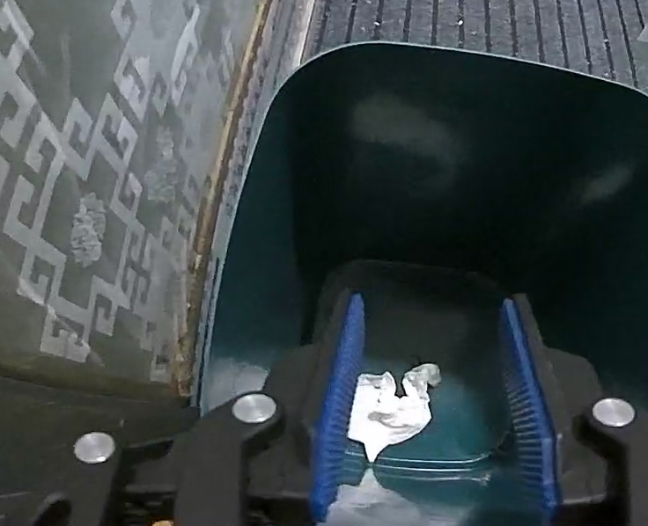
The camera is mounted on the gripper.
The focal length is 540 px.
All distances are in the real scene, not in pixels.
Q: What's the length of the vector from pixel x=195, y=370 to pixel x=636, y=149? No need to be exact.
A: 31 cm
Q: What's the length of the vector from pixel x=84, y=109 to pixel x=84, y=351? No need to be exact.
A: 10 cm
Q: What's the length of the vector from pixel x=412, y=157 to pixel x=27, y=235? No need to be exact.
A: 22 cm
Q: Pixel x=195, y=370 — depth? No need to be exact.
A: 36 cm
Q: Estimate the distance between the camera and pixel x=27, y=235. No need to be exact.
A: 16 cm
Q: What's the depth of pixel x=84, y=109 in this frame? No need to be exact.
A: 18 cm
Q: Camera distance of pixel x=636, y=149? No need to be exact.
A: 25 cm
